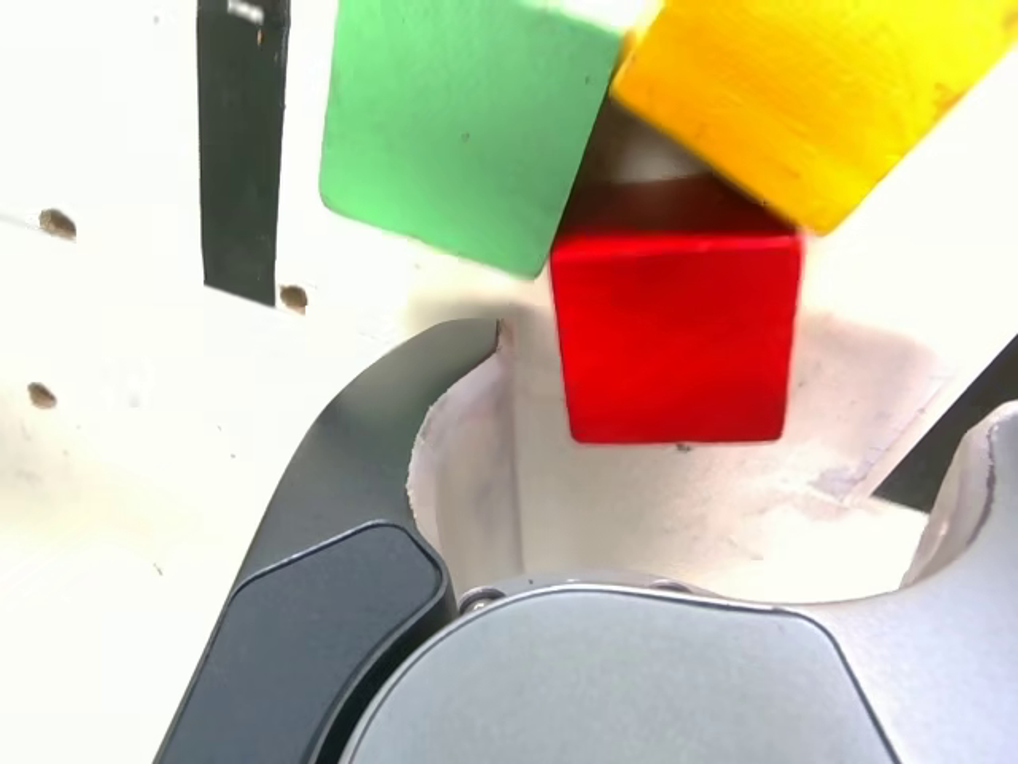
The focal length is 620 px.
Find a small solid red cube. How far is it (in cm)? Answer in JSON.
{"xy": [678, 333], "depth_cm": 10.7}
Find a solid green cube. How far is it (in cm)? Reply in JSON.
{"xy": [460, 118], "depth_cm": 9.3}
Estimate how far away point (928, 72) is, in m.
0.077
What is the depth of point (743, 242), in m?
0.097
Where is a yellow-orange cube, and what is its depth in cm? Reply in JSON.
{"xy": [796, 88], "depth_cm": 8.2}
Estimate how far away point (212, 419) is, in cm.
19.2
